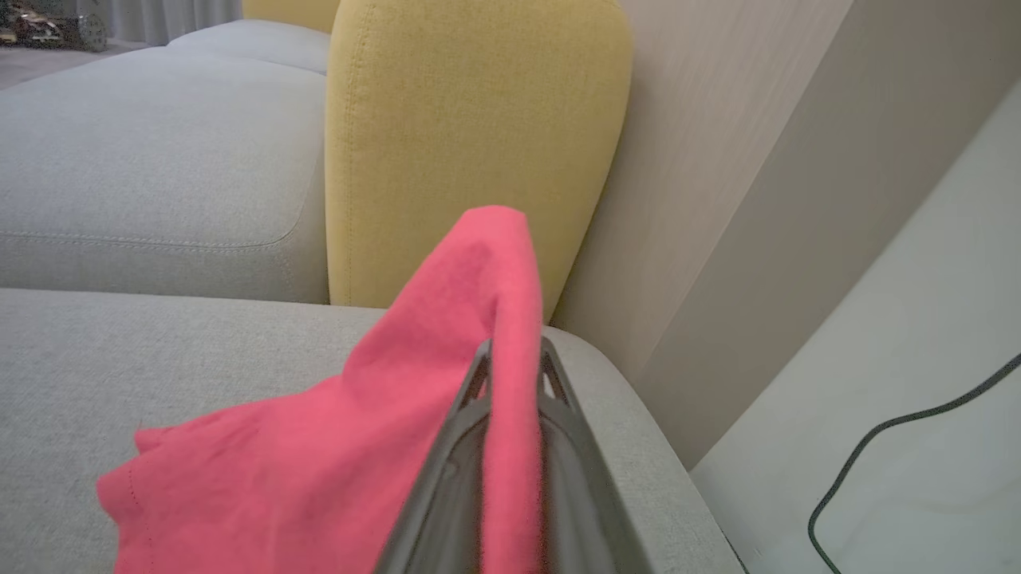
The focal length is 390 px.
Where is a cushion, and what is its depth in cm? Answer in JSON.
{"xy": [470, 119], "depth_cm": 36.9}
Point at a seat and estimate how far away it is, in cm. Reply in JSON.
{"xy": [120, 359], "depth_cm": 24.1}
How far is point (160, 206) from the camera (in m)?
0.432
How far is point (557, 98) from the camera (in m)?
0.378
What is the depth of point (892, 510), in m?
0.411
